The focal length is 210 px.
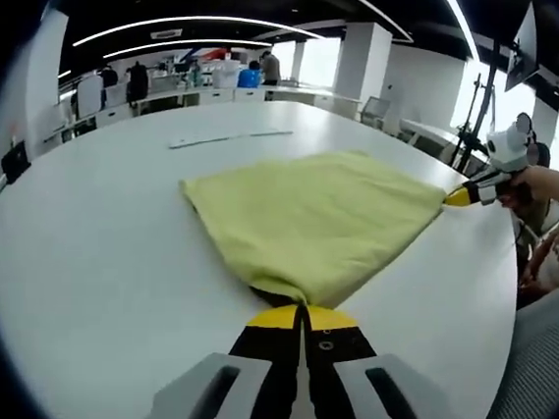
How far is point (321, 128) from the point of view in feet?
1.957

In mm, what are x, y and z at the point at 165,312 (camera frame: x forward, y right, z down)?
(119, -83, 71)

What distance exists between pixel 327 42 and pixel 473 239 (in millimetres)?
5998

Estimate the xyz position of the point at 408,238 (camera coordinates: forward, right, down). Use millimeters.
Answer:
(200, 143, 32)

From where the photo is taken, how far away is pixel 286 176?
0.288 meters

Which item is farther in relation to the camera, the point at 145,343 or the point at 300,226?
the point at 300,226

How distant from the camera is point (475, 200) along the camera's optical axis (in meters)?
0.225

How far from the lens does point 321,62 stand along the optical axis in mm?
4406

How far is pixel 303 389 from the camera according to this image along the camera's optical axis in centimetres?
8.5

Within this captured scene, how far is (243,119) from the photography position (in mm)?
614

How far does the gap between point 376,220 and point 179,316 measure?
0.714 feet

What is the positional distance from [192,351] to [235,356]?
0.066 meters

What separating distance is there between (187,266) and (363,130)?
70.4 centimetres

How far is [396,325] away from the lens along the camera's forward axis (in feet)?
0.392

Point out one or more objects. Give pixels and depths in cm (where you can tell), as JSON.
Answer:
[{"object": "desk", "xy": [94, 260]}, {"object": "garment", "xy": [310, 220], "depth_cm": 21.0}, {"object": "thin strip", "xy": [229, 136], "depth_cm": 44.0}]

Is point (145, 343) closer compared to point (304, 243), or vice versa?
point (145, 343)

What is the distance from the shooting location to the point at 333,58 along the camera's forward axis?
13.533ft

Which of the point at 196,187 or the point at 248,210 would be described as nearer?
the point at 248,210
